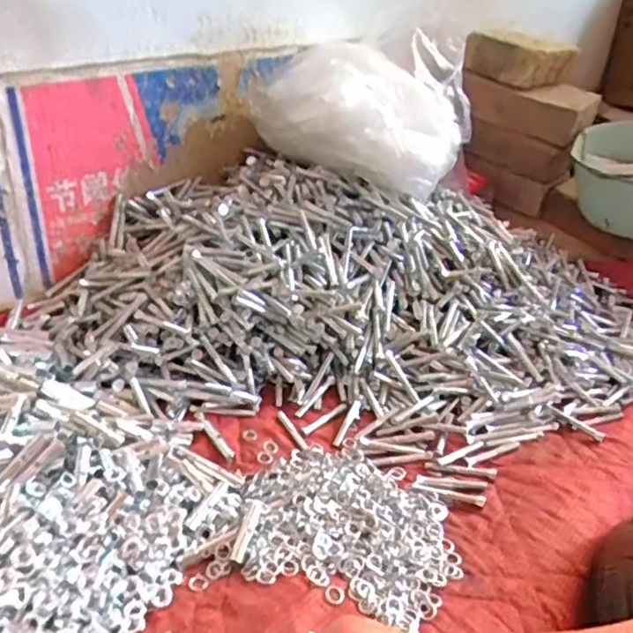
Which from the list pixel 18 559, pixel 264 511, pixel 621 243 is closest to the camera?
pixel 18 559

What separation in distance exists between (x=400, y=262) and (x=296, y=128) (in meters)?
0.18

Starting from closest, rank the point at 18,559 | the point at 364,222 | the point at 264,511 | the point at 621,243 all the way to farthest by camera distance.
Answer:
the point at 18,559 < the point at 264,511 < the point at 364,222 < the point at 621,243

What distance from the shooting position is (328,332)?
1.889 ft

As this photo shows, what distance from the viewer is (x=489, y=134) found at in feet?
2.77

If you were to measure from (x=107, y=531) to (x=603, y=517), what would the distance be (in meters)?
0.37

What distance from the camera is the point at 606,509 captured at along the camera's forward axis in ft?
1.59

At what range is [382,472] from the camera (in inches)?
19.59

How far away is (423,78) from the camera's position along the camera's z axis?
2.093 ft

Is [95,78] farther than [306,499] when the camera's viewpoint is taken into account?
Yes

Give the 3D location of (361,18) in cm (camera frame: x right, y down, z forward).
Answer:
(6.6, -43.3, 89.0)

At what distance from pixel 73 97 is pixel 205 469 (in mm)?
349

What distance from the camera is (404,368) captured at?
59.3 cm

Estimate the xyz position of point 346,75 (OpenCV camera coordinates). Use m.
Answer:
(0.030, -0.239, 0.606)

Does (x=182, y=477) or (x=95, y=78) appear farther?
(x=95, y=78)

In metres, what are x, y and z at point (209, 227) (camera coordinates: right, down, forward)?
(-0.102, -0.086, 0.586)

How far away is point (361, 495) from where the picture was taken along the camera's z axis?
46.7cm

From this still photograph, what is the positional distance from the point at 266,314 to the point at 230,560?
0.22 m

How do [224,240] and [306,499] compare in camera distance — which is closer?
[306,499]

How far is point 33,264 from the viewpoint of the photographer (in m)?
0.58

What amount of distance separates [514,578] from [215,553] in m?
0.21

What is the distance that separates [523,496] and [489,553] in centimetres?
6.6

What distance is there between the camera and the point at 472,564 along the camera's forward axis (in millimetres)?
430
